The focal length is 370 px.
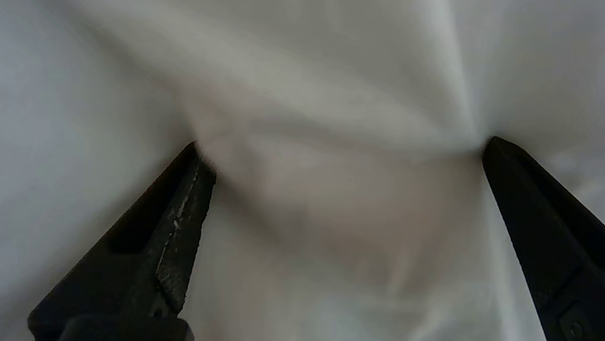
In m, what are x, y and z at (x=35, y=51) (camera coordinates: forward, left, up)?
(0.112, 0.079, 0.035)

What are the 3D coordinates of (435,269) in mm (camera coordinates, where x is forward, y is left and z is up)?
(122, -45, -33)

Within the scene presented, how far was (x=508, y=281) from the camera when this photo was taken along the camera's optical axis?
116 mm

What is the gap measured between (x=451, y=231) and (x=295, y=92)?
0.068 m

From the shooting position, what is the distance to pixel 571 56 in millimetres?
108

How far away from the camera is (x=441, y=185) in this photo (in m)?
0.115

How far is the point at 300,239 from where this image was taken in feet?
0.398

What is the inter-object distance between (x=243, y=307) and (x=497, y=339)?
8.5 cm

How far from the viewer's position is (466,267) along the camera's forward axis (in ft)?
0.393

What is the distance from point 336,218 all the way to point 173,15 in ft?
0.260

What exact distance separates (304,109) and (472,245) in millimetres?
70

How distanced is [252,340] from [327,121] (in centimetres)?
7.7

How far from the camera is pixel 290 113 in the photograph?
0.362 ft

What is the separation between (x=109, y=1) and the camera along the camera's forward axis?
10.9 cm

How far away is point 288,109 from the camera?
111mm

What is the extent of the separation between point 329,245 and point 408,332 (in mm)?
41

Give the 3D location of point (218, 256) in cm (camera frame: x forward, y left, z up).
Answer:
(12.1, 2.7, -2.8)

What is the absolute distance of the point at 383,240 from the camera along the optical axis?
121 mm
